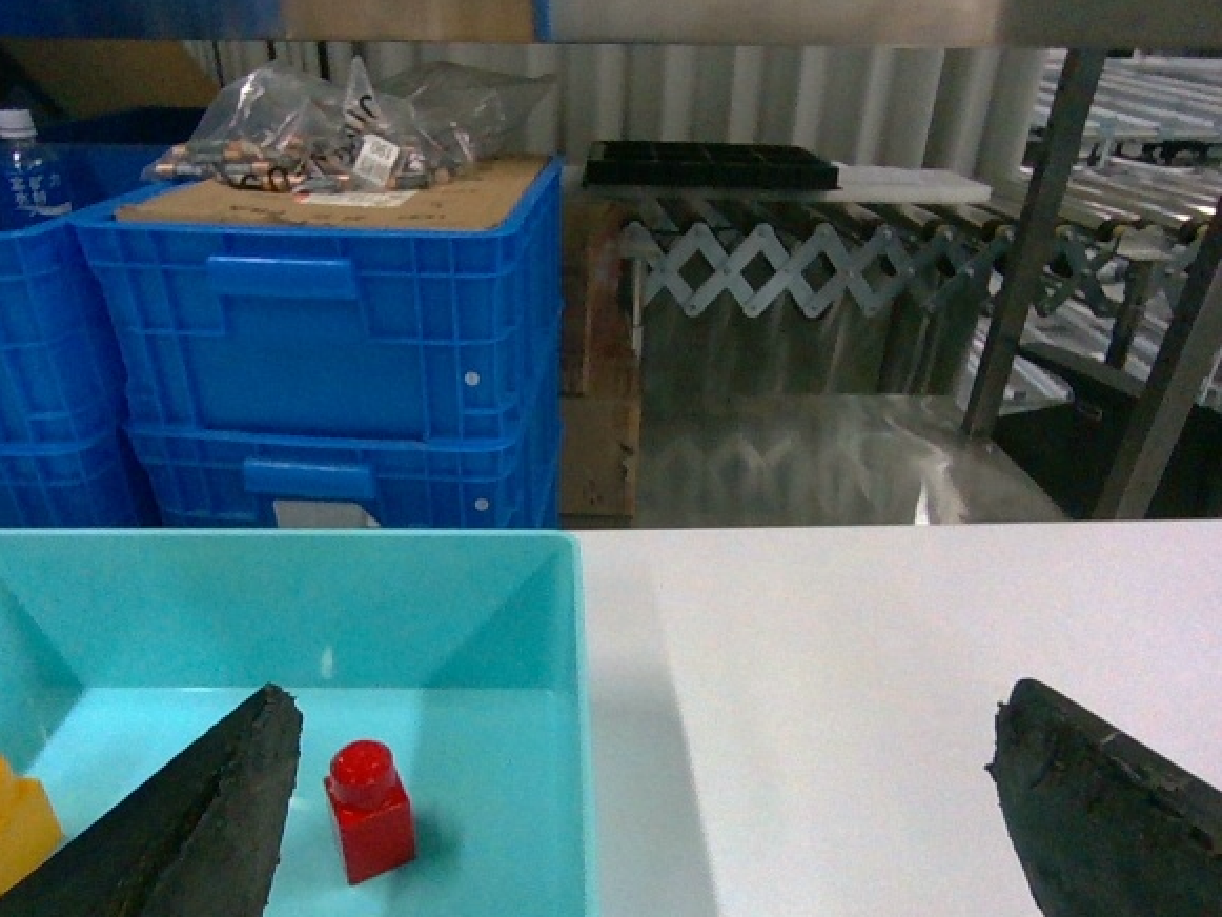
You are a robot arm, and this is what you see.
Applying a synthetic depth-of-field filter focused right near the lens, which would lose more detail, the red block located at (367, 814) or the folding metal lattice located at (804, 268)?
The folding metal lattice.
If this image were mirrored top-to-bottom, would the red block located at (367, 814) then be to the left or right of the folding metal lattice located at (804, 268)?
Left.
Passing an item from the spot of the folding metal lattice located at (804, 268) to the spot of the red block located at (367, 814), which image direction does it move: right or left?
Left.
